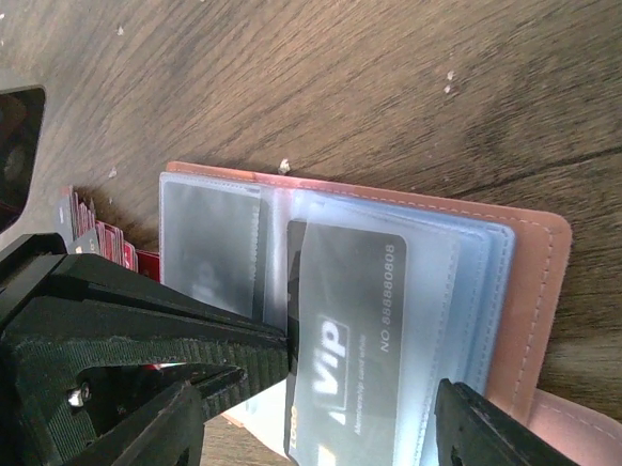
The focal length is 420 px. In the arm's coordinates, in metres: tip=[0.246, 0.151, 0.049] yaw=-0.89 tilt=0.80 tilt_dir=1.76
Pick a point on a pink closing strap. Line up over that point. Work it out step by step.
Pink closing strap: at (588, 437)
Where the gripper would land: (380, 377)
Offset right in the picture ≈ 0.046 m
Offset up in the picture ≈ -0.005 m
Picture right, in the arm's axes = (cos(yaw), sin(yaw)) = (cos(-0.89), sin(-0.89)) = (0.629, -0.777)
Picture up, in the arm's axes = (-sin(yaw), cos(yaw)) = (0.777, 0.629)
Move = offset right * picture right + offset up * picture up = 0.046 * (0.629, -0.777) + (-0.005) * (0.777, 0.629) = (0.025, -0.039) m
Target = tip + move = (0.246, 0.151) + (0.025, -0.039) = (0.271, 0.112) m
Length of the move = sqrt(0.025^2 + (-0.039)^2) = 0.046 m
Lined up before the move (within 0.02 m)? 0.046 >= 0.02, so no
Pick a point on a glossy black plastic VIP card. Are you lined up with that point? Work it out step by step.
Glossy black plastic VIP card: at (346, 278)
Where the gripper would land: (380, 377)
Offset right in the picture ≈ -0.012 m
Offset up in the picture ≈ 0.026 m
Picture right, in the arm's axes = (cos(yaw), sin(yaw)) = (cos(-0.89), sin(-0.89)) = (0.629, -0.777)
Picture up, in the arm's axes = (-sin(yaw), cos(yaw)) = (0.777, 0.629)
Move = offset right * picture right + offset up * picture up = -0.012 * (0.629, -0.777) + 0.026 * (0.777, 0.629) = (0.013, 0.026) m
Target = tip + move = (0.246, 0.151) + (0.013, 0.026) = (0.259, 0.177) m
Length of the move = sqrt(0.013^2 + 0.026^2) = 0.029 m
Lined up (within 0.02 m)? 0.029 >= 0.02, so no
